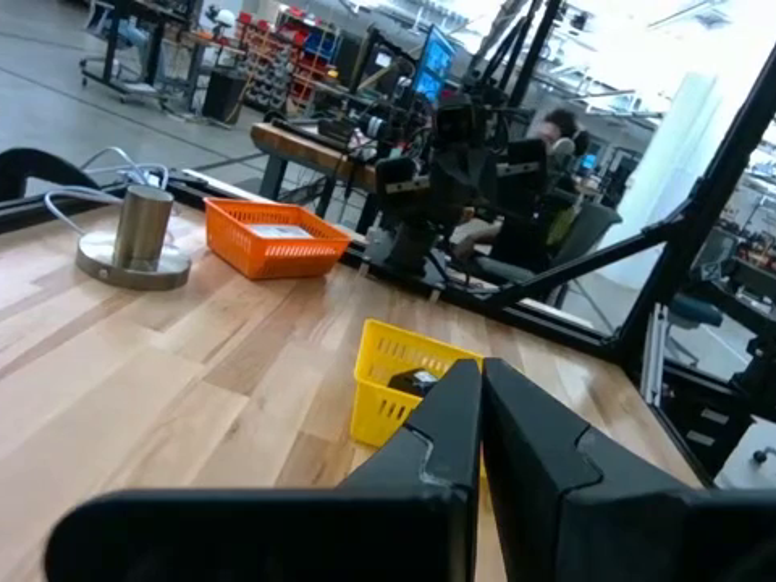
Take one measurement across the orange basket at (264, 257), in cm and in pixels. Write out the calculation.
Real size ≈ 16.5 cm
Edges: (207, 236), (344, 248)
Size in the image = √((344 − 207)² + (248 − 236)²) = 138 px
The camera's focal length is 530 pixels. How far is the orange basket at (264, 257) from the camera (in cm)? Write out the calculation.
Depth = focal length × real size ÷ size in the image = 530 × 16.5 ÷ 138 = 63.4 cm
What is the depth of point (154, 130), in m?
4.19
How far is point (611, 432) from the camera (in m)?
0.60
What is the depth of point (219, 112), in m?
4.57
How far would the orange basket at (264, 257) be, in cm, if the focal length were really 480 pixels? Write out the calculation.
Depth = focal length × real size ÷ size in the image = 480 × 16.5 ÷ 138 = 57.4 cm
